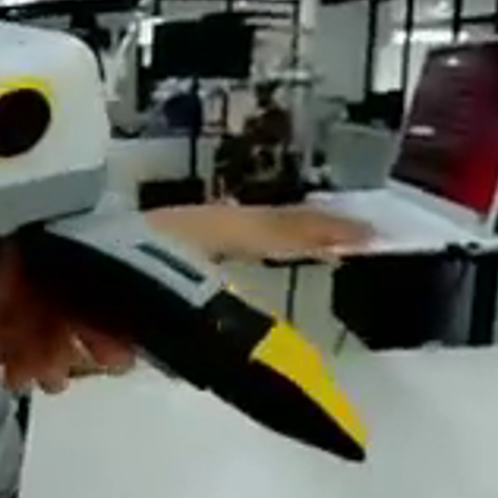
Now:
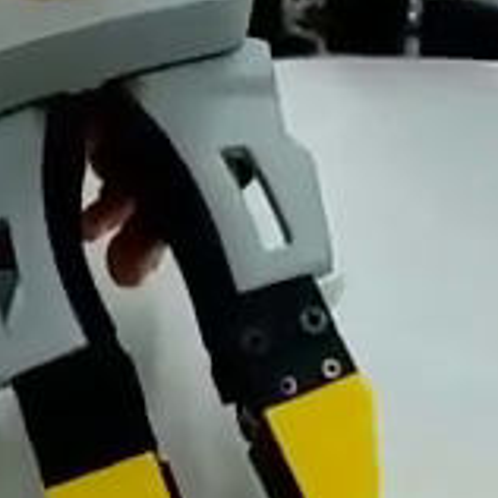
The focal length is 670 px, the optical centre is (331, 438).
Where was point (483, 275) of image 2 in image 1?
out of view
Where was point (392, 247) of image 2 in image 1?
out of view
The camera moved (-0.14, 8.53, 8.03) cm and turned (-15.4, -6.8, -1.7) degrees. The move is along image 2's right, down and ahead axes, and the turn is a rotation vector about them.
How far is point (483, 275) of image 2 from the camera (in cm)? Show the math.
Same point in image 1: out of view, so can't triangulate
Depth by eye ≈ 25.6 cm
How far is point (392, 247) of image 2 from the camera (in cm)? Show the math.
Same point in image 1: out of view, so can't triangulate
Depth by eye ≈ 26.9 cm
